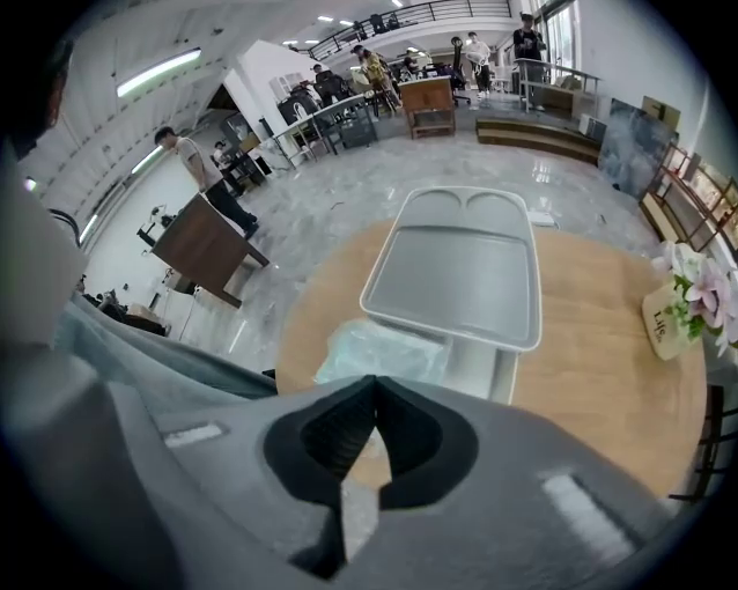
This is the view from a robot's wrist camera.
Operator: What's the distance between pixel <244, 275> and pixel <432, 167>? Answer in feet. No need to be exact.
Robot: 7 ft
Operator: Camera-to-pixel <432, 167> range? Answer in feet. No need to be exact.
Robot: 4 ft
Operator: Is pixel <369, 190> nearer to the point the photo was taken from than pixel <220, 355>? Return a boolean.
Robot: False
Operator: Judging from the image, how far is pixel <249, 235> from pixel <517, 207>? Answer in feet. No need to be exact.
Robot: 8 ft
